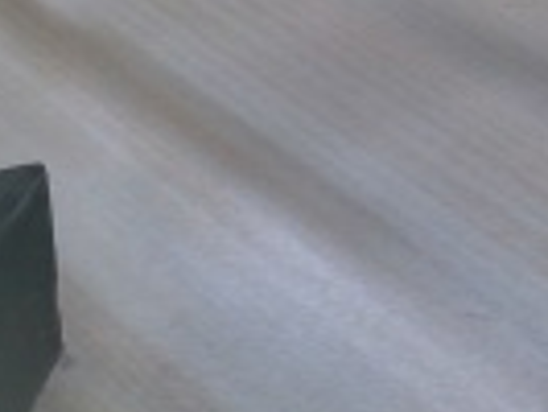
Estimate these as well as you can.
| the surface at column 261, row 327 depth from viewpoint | 11.8 centimetres |
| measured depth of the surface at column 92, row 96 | 13.4 centimetres |
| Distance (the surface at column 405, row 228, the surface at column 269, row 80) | 3.1 centimetres |
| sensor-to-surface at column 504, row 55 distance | 13.4 centimetres |
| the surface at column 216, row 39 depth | 13.8 centimetres |
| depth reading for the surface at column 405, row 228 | 12.3 centimetres |
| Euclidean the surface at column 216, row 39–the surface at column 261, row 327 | 4.7 centimetres |
